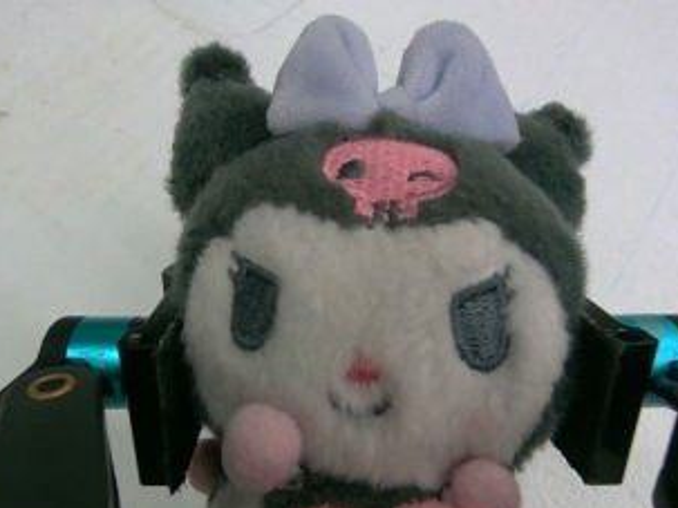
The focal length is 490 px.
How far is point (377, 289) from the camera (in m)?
0.060
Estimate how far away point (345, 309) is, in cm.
6.0
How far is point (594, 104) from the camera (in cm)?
23.7
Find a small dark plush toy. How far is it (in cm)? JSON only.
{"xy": [379, 283], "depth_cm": 6.0}
